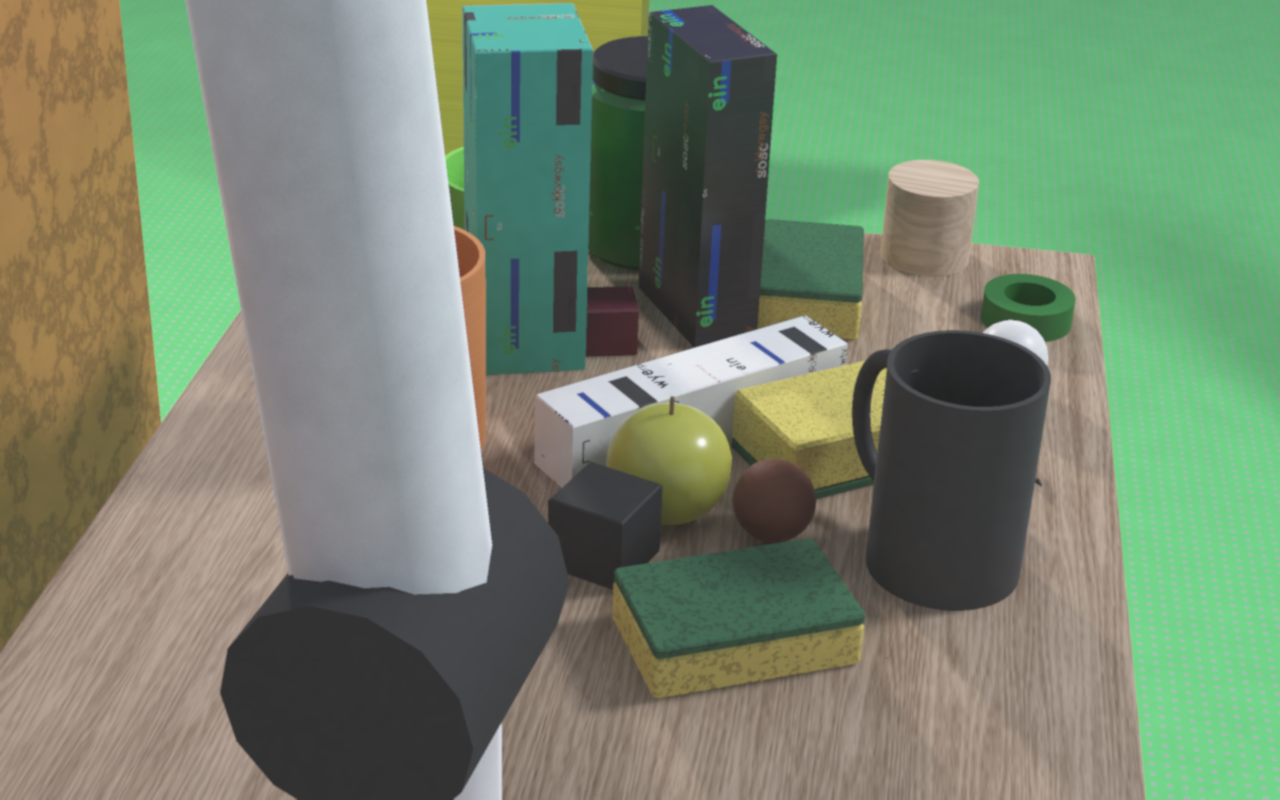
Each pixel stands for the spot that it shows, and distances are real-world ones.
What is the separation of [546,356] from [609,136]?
164 mm

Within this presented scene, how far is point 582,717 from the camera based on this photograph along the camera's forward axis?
90.9 cm

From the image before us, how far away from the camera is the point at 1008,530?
974mm

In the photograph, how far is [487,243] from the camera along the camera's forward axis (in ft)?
3.707

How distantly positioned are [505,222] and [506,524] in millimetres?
444

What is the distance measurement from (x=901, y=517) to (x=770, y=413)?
0.124 m

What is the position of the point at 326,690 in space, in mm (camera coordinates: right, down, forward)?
(-103, 95, 661)

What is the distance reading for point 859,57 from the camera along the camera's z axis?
4003mm

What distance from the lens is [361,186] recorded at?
59.1 cm

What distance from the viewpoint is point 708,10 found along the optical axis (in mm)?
1189

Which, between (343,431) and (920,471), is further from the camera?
(920,471)

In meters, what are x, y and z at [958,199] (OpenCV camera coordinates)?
(0.203, -0.127, 1.280)

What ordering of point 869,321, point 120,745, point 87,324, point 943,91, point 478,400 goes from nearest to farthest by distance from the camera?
1. point 120,745
2. point 478,400
3. point 869,321
4. point 87,324
5. point 943,91

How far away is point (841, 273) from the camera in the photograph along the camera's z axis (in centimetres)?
123.2

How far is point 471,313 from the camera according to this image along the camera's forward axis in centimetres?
105.0

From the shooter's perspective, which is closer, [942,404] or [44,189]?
[942,404]

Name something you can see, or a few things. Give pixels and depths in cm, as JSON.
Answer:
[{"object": "sponge", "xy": [812, 275], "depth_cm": 122.8}, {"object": "ball", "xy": [774, 500], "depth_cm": 100.8}]

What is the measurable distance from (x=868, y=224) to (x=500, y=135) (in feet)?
7.497
